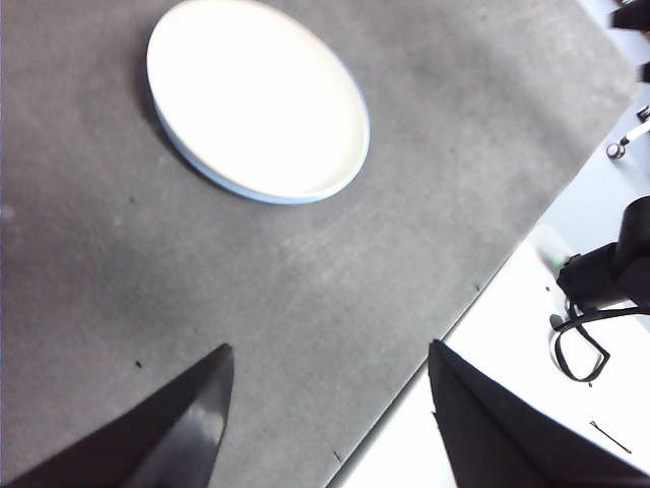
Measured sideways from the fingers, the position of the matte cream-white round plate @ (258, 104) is 7 centimetres to the left.
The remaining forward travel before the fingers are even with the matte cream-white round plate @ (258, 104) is 35 centimetres.
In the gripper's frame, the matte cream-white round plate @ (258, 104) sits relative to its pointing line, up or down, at 4 centimetres up.
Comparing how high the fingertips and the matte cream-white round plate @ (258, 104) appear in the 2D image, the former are lower.
